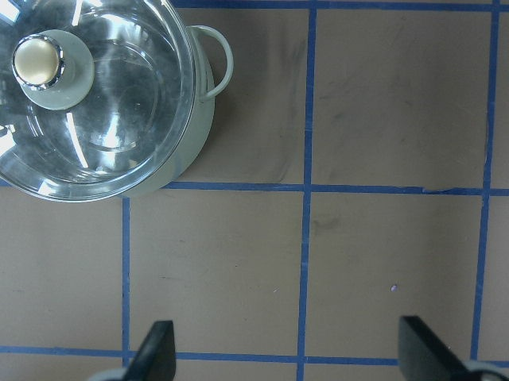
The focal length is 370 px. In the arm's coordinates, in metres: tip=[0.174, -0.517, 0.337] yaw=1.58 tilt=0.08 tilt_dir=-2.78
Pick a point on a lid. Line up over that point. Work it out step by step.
Lid: at (62, 139)
Going straight down, the gripper lands at: (273, 229)
Offset right in the image: about -0.222 m
Offset up in the image: about 0.112 m
Image right, in the arm's axes = (cos(yaw), sin(yaw)) = (cos(1.58), sin(1.58)) = (-0.009, 1.000)
Image up, in the arm's axes = (-sin(yaw), cos(yaw)) = (-1.000, -0.009)
Move = offset right * image right + offset up * image up = -0.222 * (-0.009, 1.000) + 0.112 * (-1.000, -0.009) = (-0.110, -0.223) m
New position = tip + move = (0.174, -0.517) + (-0.110, -0.223) = (0.064, -0.740) m
Length of the move = sqrt((-0.110)^2 + (-0.223)^2) = 0.249 m
Lined up before the move (within 0.02 m)? 0.249 >= 0.02, so no
